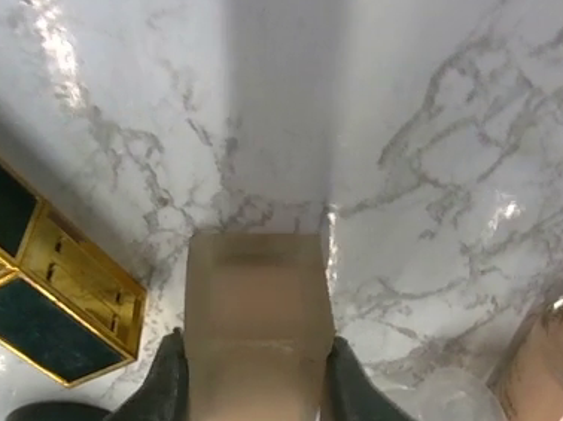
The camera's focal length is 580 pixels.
- pixel column 472, row 363 depth: 183 mm
- viewer distance to pixel column 221, row 408: 136 mm
- far object pixel column 39, row 142 vs pixel column 447, row 389: Pixel column 447, row 389
- depth to pixel column 298, row 179: 132 mm
- camera-to-pixel column 326, row 170 distance: 131 mm
- range pixel column 353, row 95 to pixel column 472, row 363: 106 mm
- depth at pixel column 353, row 95: 120 mm
